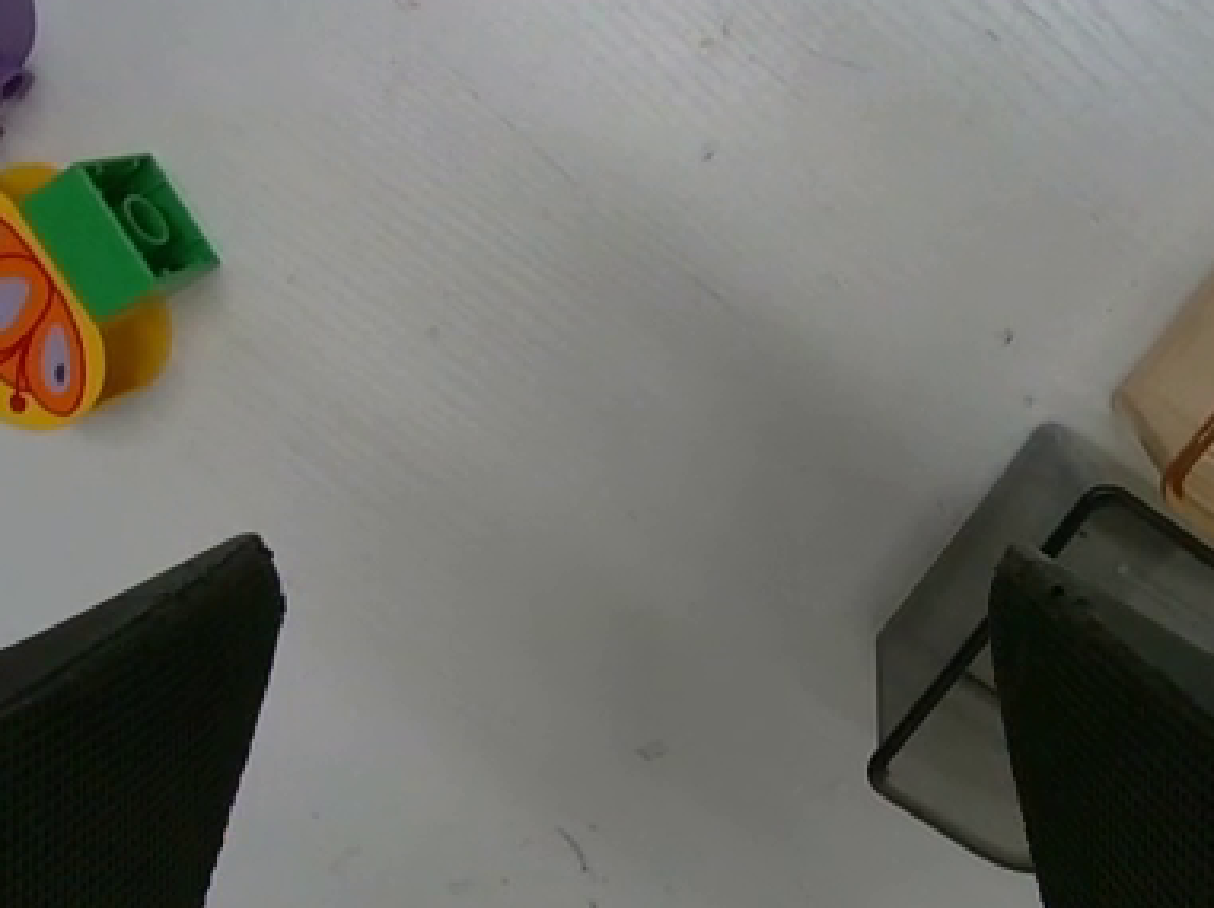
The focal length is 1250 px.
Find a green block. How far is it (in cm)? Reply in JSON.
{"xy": [113, 221], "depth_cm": 27.8}
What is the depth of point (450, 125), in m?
0.29
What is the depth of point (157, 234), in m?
0.30
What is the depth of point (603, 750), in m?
0.34
